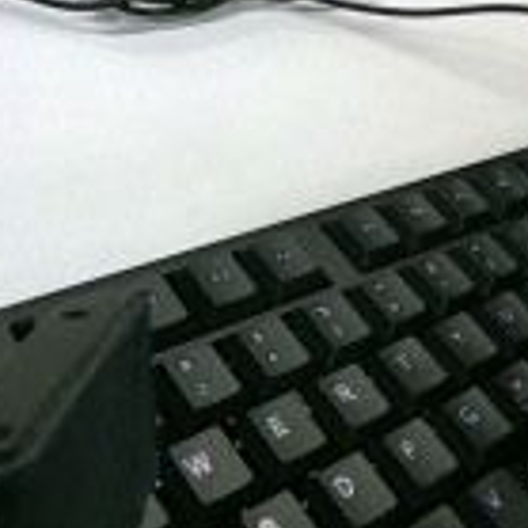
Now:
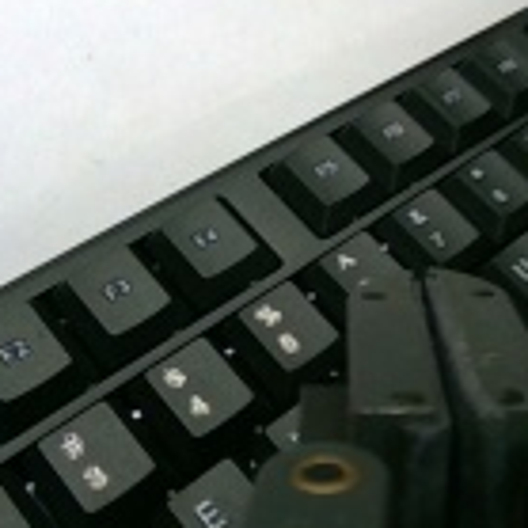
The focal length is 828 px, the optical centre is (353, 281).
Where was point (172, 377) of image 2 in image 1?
[256, 337]
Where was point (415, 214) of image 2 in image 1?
[431, 267]
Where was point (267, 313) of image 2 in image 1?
[324, 309]
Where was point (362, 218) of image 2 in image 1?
[391, 265]
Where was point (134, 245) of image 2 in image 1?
[234, 253]
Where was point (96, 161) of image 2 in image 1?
[194, 211]
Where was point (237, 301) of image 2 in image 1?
[302, 300]
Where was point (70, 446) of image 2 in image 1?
[184, 366]
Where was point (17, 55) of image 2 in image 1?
[141, 133]
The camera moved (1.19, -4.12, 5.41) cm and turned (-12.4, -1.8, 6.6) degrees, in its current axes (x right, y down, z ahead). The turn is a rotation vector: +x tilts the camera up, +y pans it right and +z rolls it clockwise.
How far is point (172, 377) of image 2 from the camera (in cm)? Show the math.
In image 1: (256, 337)
Lens distortion: small
Corrected for the turn = (256, 337) rotated by (12.4, 1.8, -6.6) degrees = (278, 167)
Parallax in y = 167 − 377 = -210 px
Pixels from centre = 167 − 281 = -114 px
Depth = (focal length × move down − pixels from centre × move ahead) ÷ parallax = (828 × (-4.12) − (-114) × 5.41) ÷ (-210) = (-3411.36 − (-616.74)) ÷ (-210) = -2794.62 ÷ (-210) = 13.3 cm
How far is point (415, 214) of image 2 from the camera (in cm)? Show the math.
In image 1: (431, 267)
Lens distortion: small
Corrected for the turn = (431, 267) rotated by (12.4, 1.8, -6.6) degrees = (447, 73)
Parallax in y = 73 − 214 = -141 px
Pixels from centre = 73 − 281 = -208 px
Depth = (focal length × move down − pixels from centre × move ahead) ÷ parallax = (828 × (-4.12) − (-208) × 5.41) ÷ (-141) = (-3411.36 − (-1125.28)) ÷ (-141) = -2286.08 ÷ (-141) = 16.2 cm
